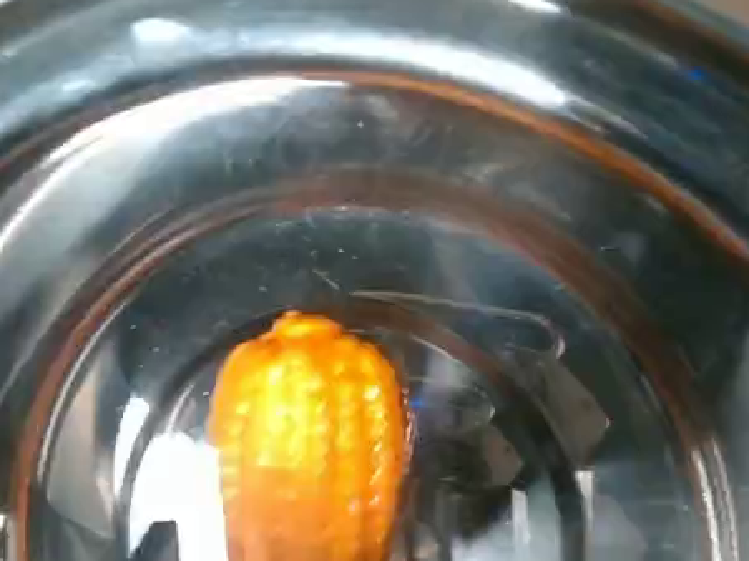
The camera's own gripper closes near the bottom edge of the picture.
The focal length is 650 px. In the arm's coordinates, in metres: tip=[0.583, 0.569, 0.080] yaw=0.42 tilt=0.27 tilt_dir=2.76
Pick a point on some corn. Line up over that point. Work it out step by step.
Corn: at (304, 487)
Spot straight below the gripper: (329, 510)
Offset right in the image ~ -0.007 m
Offset up in the image ~ 0.008 m
Image right, in the arm's axes = (cos(yaw), sin(yaw)) = (cos(0.42), sin(0.42)) = (0.913, 0.408)
Image up, in the arm's axes = (-sin(yaw), cos(yaw)) = (-0.408, 0.913)
Move = offset right * image right + offset up * image up = -0.007 * (0.913, 0.408) + 0.008 * (-0.408, 0.913) = (-0.010, 0.004) m
Target = tip + move = (0.583, 0.569) + (-0.010, 0.004) = (0.573, 0.573) m
Distance to move = sqrt((-0.010)**2 + 0.004**2) = 0.011 m
Lined up before the move (within 0.02 m)? 0.011 < 0.02, so yes
